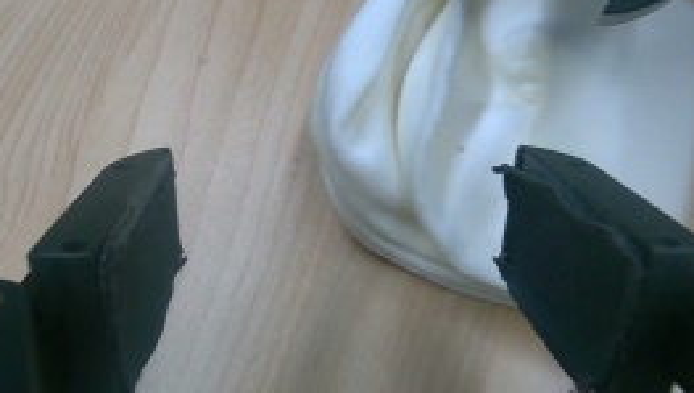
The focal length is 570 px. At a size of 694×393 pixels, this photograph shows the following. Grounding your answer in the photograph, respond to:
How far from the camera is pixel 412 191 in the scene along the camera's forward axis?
123mm

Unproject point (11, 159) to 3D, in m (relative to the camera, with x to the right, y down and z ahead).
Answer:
(-0.100, -0.011, 0.164)

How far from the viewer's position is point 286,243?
145mm

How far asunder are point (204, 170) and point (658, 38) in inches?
4.90

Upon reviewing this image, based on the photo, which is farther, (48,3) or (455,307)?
(48,3)

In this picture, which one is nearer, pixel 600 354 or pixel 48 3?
pixel 600 354

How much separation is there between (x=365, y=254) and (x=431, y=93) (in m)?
0.043

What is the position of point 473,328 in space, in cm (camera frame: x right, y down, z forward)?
(2.9, 3.0, 13.2)

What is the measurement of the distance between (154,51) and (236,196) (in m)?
0.063

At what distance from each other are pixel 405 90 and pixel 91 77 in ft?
0.357

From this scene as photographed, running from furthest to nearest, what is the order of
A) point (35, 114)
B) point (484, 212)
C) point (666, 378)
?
point (35, 114), point (484, 212), point (666, 378)

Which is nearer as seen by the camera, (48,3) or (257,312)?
(257,312)

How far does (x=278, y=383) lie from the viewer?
128mm

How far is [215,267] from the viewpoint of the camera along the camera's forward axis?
0.470 ft

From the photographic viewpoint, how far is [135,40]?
18.4 centimetres

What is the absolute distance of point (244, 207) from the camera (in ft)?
0.496

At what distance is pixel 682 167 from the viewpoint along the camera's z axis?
0.146m

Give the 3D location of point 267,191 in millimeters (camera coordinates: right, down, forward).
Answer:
(-21, -1, 153)

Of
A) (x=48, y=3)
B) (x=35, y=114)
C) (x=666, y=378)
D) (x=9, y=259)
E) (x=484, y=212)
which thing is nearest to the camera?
(x=666, y=378)

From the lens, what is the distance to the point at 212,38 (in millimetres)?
182

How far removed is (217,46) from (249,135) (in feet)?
0.124

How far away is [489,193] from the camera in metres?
0.122

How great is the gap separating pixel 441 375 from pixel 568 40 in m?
0.085
